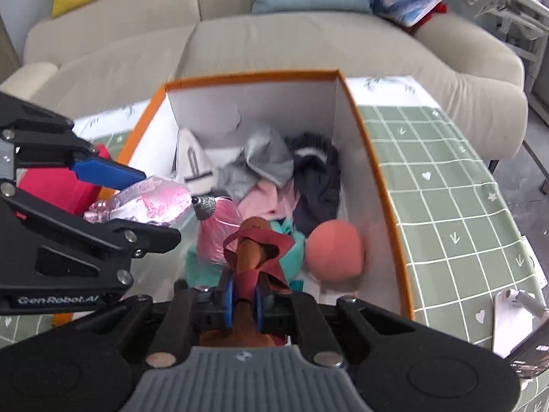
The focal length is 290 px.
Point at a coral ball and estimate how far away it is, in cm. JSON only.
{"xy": [333, 248], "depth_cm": 20.5}
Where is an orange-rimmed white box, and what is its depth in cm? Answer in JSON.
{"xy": [221, 109], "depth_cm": 32.3}
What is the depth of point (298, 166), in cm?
30.5
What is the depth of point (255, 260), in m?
0.127
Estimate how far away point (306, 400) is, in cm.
4.2
